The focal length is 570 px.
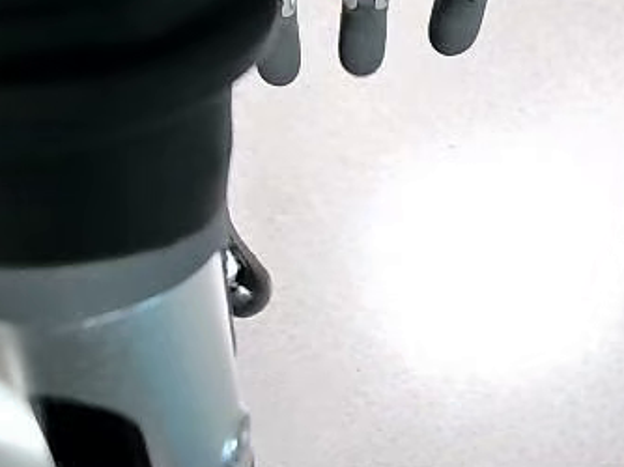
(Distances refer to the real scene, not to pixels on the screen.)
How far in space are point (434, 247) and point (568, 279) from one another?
13.6 centimetres

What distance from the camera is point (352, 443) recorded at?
60.8 centimetres

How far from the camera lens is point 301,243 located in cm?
58.2

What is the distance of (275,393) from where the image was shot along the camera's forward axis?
0.61 meters

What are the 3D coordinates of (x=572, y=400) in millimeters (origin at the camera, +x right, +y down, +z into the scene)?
(263, 168, 582)

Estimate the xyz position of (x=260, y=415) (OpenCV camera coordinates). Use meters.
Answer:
(-0.052, 0.188, 0.611)

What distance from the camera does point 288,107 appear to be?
1.849ft

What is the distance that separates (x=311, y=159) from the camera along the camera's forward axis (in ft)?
1.87

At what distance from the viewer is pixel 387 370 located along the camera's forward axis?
595 mm

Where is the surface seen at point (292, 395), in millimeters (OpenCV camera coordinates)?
(-20, 167, 606)

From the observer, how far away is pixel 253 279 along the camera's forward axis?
590 millimetres

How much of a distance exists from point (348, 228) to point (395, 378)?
6.33 inches

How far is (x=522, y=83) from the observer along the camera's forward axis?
545 mm

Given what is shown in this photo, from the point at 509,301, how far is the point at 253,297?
25.8 centimetres

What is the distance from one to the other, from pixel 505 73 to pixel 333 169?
0.19 meters

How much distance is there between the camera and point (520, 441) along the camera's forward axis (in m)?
0.59

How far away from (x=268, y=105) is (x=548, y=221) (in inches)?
11.82

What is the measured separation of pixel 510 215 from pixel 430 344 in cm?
15.3
